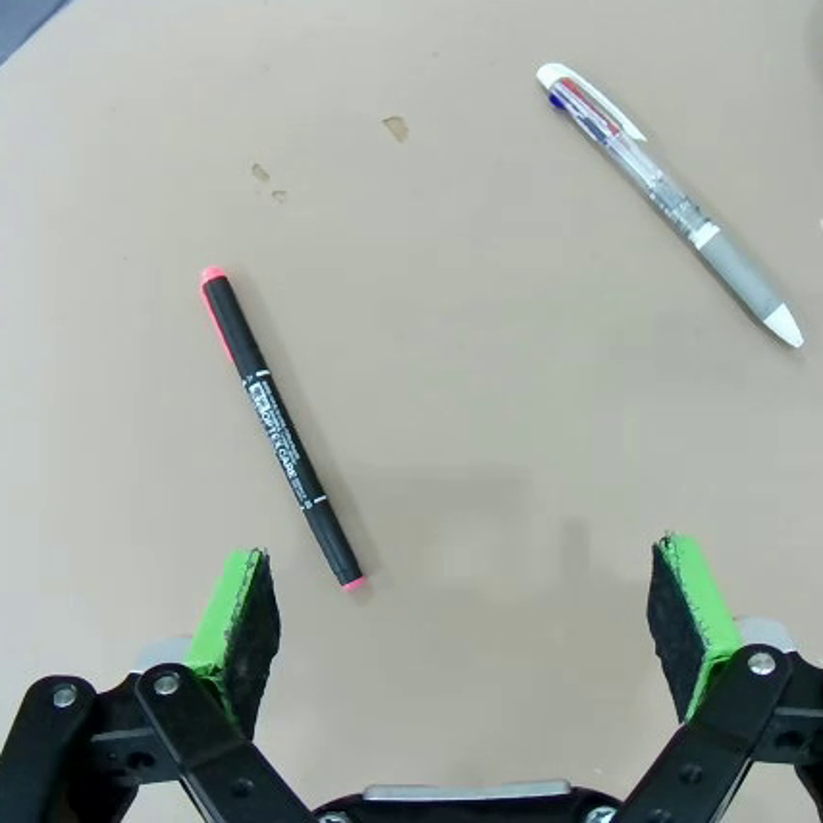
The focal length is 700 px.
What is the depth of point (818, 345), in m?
0.231
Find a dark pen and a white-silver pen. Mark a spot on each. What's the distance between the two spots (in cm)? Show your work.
Dark pen: pixel (218, 293), depth ≈ 25.8 cm
White-silver pen: pixel (569, 91), depth ≈ 24.9 cm
Gap in the image plane ≈ 15.5 cm
Depth gap = 25.8 − 24.9 = 0.9 cm
Distance = √(gap in the image plane² + depth gap²) = √(15.5² + 0.9²) = 15.5 cm
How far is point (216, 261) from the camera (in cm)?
26.9
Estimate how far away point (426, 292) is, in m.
0.254
